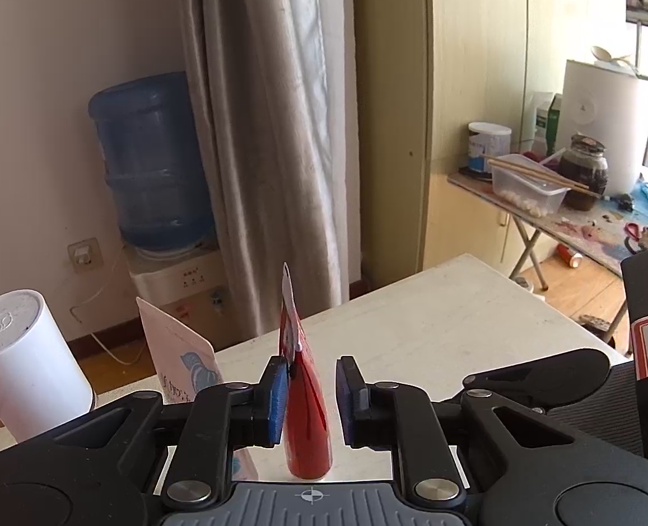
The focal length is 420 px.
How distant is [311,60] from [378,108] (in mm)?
388

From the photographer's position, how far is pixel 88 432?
0.236 ft

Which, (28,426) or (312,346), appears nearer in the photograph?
(28,426)

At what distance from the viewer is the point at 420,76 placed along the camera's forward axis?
81.8cm

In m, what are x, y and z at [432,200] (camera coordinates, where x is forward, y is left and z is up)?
(0.949, -0.252, 0.146)

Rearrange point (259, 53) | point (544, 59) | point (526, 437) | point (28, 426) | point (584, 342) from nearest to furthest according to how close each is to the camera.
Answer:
point (526, 437) → point (28, 426) → point (584, 342) → point (259, 53) → point (544, 59)

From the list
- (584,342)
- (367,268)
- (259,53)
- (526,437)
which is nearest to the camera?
(526,437)

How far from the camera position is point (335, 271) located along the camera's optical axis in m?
0.779

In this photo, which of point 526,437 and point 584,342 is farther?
point 584,342

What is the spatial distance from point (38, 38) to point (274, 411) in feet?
3.371

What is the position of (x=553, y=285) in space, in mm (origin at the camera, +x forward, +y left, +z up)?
(1278, -780, -71)

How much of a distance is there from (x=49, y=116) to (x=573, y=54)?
1418 millimetres

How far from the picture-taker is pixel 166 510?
0.056 metres

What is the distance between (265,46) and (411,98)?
1.396 ft

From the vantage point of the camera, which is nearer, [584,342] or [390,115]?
[584,342]

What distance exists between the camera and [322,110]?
658 mm

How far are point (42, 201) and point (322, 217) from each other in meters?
0.722

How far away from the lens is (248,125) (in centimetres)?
66.1

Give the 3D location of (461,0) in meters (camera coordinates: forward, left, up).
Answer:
(0.729, -0.292, 0.555)

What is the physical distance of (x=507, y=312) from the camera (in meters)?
0.371

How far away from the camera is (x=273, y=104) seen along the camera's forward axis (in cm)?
60.1

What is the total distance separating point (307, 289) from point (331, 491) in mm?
737

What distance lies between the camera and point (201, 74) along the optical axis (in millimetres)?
614
